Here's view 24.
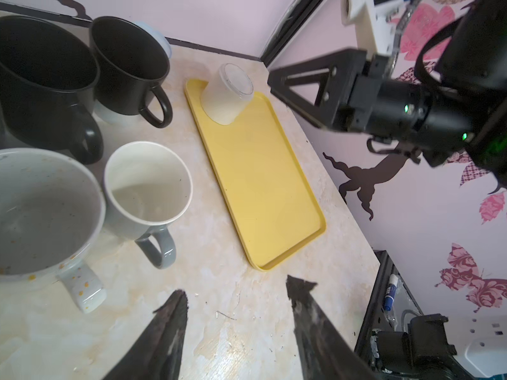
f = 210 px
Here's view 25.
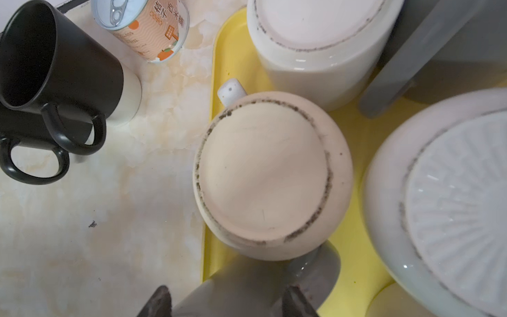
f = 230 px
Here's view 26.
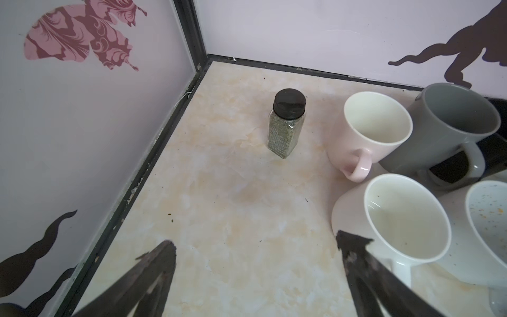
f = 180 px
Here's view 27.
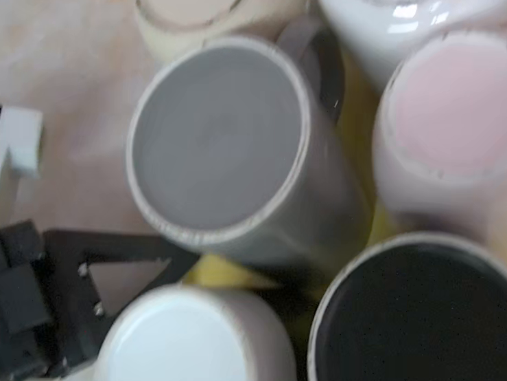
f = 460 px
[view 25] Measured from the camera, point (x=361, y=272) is 18.1 centimeters away.
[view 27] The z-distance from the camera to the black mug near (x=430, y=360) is 13.6 centimeters.
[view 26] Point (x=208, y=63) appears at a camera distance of 44.8 centimeters.
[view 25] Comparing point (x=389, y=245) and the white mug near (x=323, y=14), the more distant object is the white mug near (x=323, y=14).
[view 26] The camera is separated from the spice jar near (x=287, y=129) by 24.6 centimeters.
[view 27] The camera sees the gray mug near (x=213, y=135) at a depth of 17.5 centimeters.
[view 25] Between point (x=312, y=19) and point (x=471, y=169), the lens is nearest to point (x=471, y=169).
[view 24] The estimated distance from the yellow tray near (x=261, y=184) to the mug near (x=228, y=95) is 17.9 centimeters.
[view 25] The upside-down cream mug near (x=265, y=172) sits 11.2 centimeters from the camera.
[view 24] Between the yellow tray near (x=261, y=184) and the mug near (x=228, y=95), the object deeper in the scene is the yellow tray.
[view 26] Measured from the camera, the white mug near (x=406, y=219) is 22.6 centimeters away.
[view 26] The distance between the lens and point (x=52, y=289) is 24.8 centimeters.
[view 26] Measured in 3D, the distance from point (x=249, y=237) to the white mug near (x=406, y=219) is 20.5 centimeters.
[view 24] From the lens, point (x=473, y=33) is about 18.6 centimeters away.
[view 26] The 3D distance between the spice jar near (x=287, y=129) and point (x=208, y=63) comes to 31.6 centimeters.
